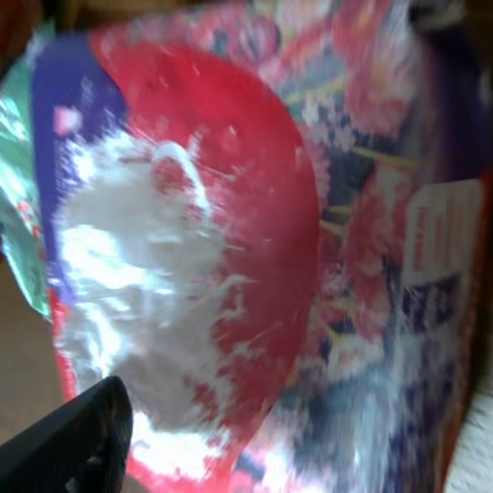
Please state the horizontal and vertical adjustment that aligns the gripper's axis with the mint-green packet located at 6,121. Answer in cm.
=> left by 10.4 cm, up by 4.7 cm
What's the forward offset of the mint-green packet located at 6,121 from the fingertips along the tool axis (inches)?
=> around 3.2 in
